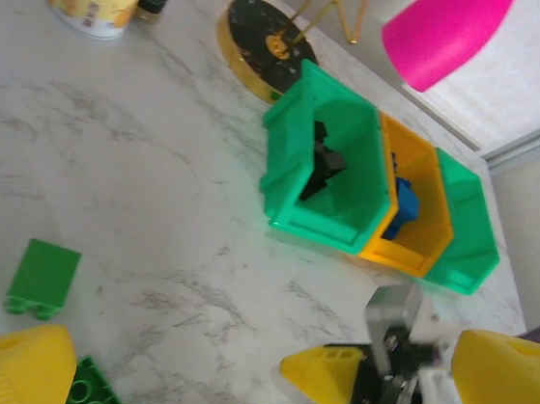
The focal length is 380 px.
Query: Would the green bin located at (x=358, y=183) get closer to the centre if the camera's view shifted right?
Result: yes
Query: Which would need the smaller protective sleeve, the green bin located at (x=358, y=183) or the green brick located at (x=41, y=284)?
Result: the green brick
